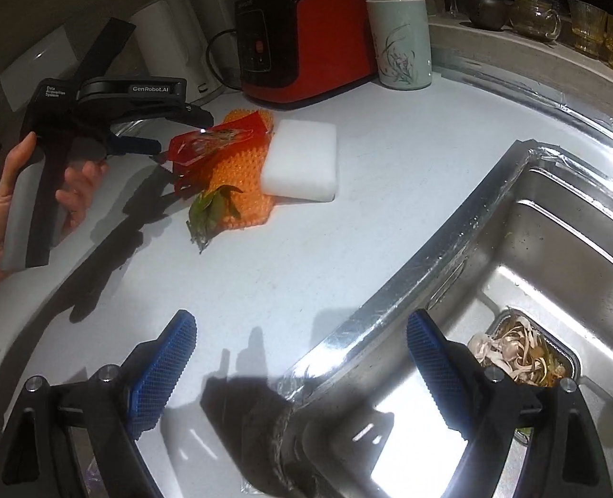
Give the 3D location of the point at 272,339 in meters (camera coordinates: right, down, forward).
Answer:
(-0.021, 0.057, 0.177)

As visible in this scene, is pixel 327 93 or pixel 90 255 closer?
pixel 90 255

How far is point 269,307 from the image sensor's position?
0.192 m

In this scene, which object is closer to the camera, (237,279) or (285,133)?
(237,279)

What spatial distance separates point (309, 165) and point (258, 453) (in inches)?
8.47

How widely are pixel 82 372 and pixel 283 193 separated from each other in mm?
238

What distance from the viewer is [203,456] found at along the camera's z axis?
0.436 feet

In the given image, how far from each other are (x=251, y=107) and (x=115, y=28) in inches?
11.62

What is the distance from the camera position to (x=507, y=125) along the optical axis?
0.267 metres

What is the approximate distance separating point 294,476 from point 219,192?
0.204 metres

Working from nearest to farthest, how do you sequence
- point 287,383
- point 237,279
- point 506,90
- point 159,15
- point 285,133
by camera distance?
point 287,383, point 237,279, point 285,133, point 506,90, point 159,15

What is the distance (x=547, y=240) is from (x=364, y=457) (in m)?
0.327

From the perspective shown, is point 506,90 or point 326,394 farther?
point 506,90

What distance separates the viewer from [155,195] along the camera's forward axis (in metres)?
0.324

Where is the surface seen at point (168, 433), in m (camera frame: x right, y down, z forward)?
(-0.086, 0.119, 0.144)

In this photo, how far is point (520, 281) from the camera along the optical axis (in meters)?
0.340

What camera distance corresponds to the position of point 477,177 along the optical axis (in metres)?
0.226

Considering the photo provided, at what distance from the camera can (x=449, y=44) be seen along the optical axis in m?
0.333

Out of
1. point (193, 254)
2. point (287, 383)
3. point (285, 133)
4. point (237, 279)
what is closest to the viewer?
point (287, 383)

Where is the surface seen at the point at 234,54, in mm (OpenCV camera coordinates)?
(-142, -384, 478)

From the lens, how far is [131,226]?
0.965 ft

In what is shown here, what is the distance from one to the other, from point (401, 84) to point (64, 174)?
0.415 m

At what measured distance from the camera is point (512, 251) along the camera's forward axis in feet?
1.105
